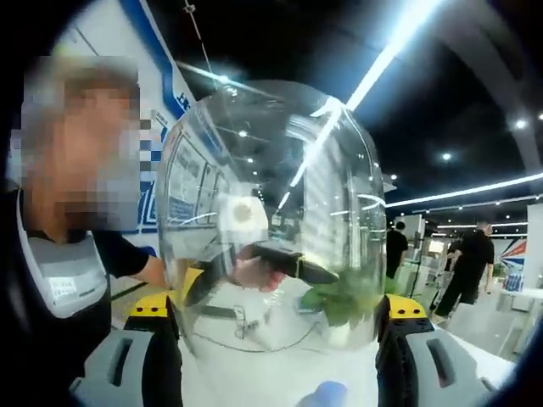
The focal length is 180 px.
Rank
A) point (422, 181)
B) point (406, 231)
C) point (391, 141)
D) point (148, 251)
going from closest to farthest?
1. point (148, 251)
2. point (391, 141)
3. point (422, 181)
4. point (406, 231)

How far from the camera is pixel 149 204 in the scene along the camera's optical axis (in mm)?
1645

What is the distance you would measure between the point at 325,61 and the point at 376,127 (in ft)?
4.222

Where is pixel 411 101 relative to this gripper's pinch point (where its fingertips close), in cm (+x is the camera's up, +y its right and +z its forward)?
(137.5, 162.0, 133.0)

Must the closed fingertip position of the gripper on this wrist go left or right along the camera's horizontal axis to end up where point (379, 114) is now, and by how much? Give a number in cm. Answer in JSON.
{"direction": "right", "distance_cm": 138.6}

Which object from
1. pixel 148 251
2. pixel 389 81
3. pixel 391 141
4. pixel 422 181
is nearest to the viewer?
pixel 389 81

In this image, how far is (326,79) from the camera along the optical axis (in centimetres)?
171.1

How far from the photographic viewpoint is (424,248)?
3.562 meters

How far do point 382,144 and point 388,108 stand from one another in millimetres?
811

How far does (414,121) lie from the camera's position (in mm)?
1719

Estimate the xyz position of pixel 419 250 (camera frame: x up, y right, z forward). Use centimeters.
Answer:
(-89.9, 299.6, 287.7)

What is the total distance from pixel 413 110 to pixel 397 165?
1.415 metres

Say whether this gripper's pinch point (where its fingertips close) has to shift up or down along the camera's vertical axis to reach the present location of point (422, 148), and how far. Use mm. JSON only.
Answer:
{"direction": "up", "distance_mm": 1010}

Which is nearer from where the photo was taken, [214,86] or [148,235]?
[148,235]

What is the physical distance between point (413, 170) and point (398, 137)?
0.942 meters

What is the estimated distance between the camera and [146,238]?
165.4 cm

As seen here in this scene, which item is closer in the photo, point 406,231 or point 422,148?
point 422,148

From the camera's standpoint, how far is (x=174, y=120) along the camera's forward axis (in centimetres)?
169.4

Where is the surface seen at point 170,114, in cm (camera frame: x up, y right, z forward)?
(107.1, -124.1, 157.8)

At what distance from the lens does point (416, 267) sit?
9.345 ft

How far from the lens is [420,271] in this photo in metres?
2.896

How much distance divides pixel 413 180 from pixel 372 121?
1.772 m

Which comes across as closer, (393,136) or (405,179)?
(393,136)

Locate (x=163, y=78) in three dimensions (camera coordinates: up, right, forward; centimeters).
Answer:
(134.2, -118.8, 119.3)

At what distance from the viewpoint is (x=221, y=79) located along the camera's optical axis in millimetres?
1546

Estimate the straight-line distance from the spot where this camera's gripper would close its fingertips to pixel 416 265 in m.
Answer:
4.153

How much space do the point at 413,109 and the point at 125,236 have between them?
3.587 metres
